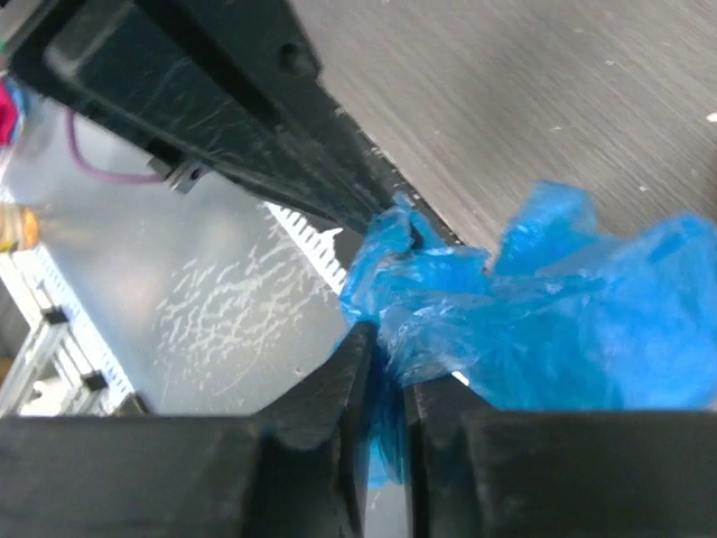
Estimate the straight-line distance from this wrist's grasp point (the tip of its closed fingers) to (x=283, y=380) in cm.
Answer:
40.1

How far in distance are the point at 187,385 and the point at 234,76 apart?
540 millimetres

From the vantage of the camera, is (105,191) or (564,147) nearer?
(564,147)

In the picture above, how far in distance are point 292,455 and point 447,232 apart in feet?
1.264

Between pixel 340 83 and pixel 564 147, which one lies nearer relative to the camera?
pixel 564 147

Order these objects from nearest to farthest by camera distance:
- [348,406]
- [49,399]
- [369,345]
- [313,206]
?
1. [348,406]
2. [369,345]
3. [313,206]
4. [49,399]

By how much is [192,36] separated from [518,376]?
0.379 feet

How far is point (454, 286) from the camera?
0.427 feet

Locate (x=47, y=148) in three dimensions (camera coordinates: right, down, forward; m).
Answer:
(-0.429, -0.167, 0.703)

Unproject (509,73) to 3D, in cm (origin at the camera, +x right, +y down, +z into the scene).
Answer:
(12.0, -15.5, 37.8)

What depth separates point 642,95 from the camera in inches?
13.05

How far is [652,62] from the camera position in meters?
0.326

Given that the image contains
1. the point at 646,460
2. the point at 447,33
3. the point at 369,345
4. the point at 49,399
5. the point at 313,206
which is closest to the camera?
the point at 646,460

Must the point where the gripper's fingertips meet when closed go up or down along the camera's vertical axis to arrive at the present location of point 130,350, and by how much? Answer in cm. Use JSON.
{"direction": "down", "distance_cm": 8.7}

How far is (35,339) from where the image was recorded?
2.357ft

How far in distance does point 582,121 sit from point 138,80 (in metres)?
0.328

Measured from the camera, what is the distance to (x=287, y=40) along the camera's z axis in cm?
13.6

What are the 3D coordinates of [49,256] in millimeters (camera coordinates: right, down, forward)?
(-442, -18, 727)

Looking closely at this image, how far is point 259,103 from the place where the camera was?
5.61 inches

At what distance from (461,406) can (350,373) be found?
0.088 ft

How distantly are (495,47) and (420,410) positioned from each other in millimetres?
375

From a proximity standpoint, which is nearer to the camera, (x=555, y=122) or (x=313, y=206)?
(x=313, y=206)

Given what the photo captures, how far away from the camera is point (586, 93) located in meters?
0.350

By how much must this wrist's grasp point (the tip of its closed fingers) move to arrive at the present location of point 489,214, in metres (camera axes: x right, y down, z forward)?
(0.101, -0.065, 0.249)

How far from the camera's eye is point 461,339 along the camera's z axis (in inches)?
4.36

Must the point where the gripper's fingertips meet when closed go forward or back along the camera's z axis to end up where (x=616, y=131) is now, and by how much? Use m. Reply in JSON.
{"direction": "forward", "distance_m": 0.193}

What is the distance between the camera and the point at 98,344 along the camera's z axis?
2.269 ft
